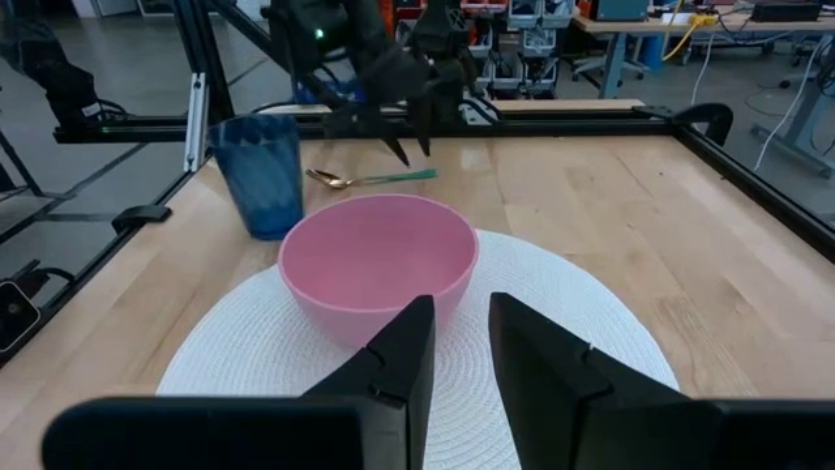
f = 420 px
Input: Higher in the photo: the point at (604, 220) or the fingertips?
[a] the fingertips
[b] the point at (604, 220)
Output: b
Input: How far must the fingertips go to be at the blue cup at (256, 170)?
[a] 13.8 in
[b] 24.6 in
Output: a
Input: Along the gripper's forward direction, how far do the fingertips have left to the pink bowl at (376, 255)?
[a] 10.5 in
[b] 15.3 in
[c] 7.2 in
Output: a
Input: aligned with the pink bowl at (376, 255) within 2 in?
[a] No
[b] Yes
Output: a
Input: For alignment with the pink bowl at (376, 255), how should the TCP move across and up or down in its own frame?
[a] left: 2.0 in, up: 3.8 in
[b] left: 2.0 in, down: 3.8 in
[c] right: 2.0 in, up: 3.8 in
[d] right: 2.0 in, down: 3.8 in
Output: b
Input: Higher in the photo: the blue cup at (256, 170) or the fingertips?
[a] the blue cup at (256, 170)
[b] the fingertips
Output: a
